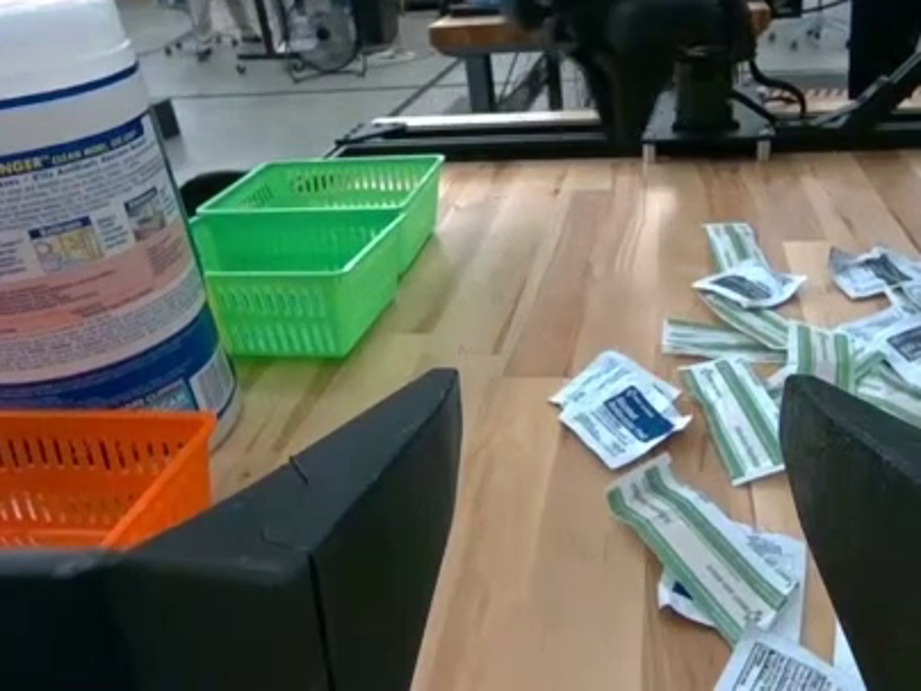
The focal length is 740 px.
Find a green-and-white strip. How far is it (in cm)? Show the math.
Position in the image: (678, 521)
Edges: (627, 477), (771, 621)
Apparent size = √((771 - 627)² + (621 - 477)²) = 204 px
True size ≈ 8.5 cm
Depth = focal length × true size / apparent size = 740 × 8.5 / 204 = 30.8 cm
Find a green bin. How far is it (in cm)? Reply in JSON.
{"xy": [322, 247], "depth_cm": 52.1}
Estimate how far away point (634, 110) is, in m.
0.518
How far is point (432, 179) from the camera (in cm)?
56.5
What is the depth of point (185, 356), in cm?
34.3
